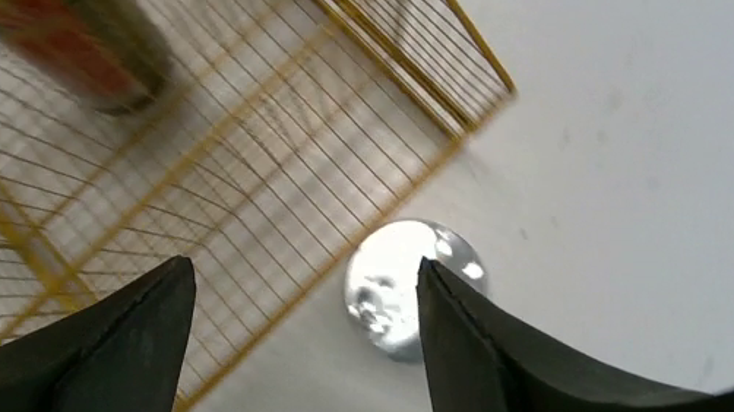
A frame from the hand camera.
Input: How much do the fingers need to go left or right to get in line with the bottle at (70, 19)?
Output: Left: 0.103 m
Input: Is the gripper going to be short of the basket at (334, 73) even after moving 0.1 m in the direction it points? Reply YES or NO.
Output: YES
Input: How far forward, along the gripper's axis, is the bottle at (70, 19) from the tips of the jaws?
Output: About 0.129 m
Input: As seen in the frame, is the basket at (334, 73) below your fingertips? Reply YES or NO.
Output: NO
